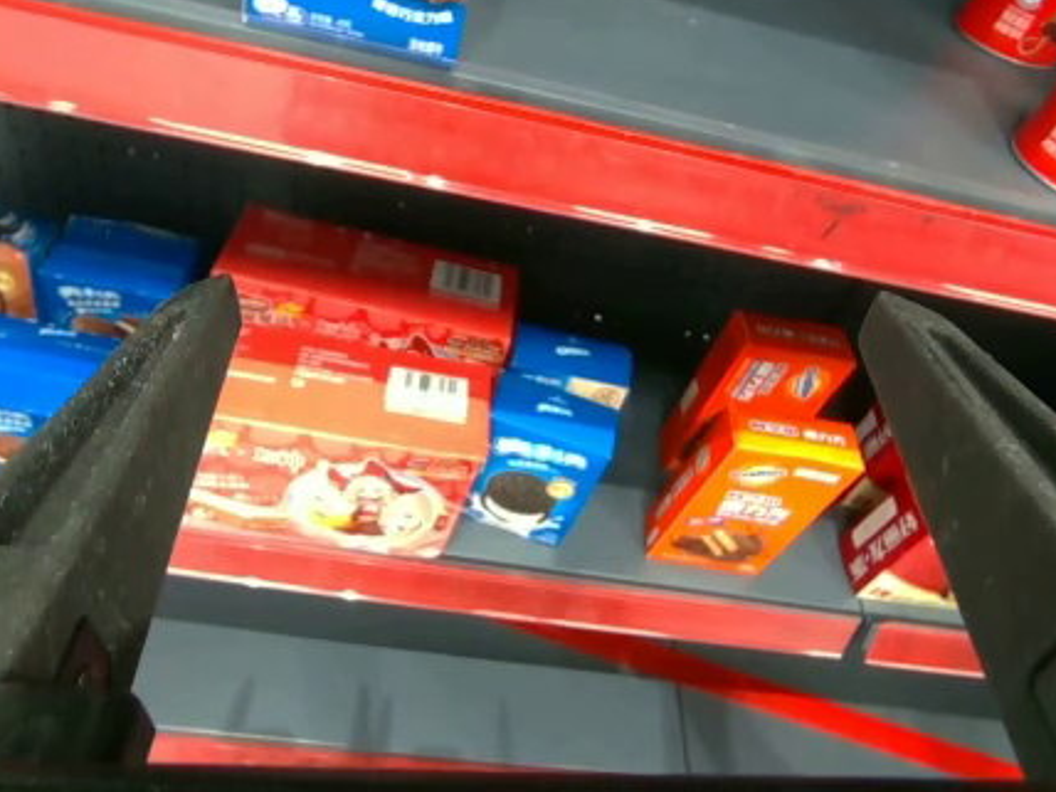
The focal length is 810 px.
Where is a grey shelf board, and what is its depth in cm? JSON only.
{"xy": [679, 23], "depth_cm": 42.0}
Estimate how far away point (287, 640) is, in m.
0.99
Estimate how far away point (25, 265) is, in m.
0.66
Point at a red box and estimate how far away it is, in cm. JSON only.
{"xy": [334, 282], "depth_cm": 63.5}
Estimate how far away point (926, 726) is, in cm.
110.3
